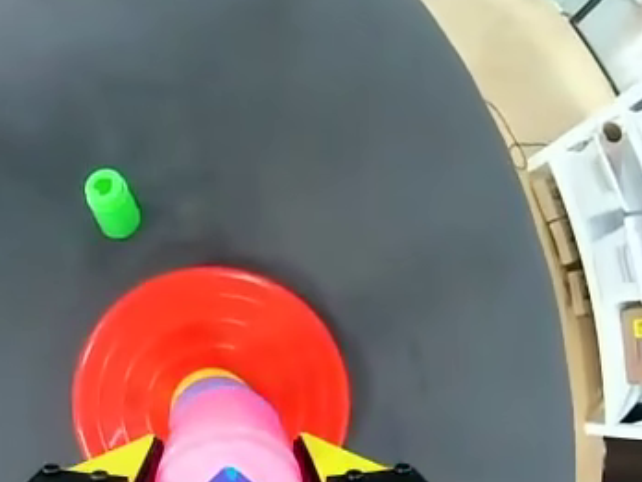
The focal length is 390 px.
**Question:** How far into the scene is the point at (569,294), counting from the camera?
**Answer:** around 128.9 centimetres

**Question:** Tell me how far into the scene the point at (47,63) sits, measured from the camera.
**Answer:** around 25.6 centimetres

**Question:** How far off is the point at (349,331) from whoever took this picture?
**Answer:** around 26.0 centimetres

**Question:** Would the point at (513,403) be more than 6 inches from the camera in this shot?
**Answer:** yes

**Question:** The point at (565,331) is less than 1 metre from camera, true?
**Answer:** no

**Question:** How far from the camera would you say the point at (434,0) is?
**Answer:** around 165.9 centimetres

